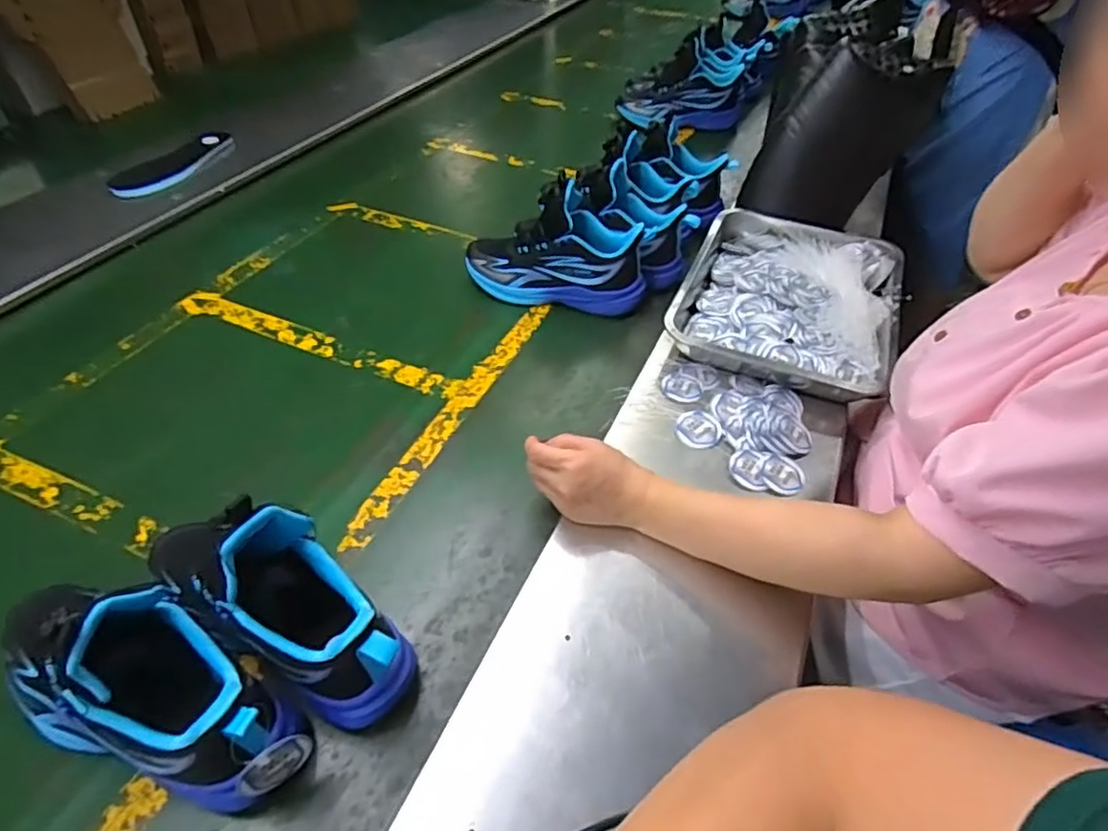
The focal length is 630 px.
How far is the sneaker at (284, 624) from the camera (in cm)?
47.4
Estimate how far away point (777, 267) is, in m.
0.798
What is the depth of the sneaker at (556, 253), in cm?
82.3
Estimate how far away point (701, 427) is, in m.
0.680
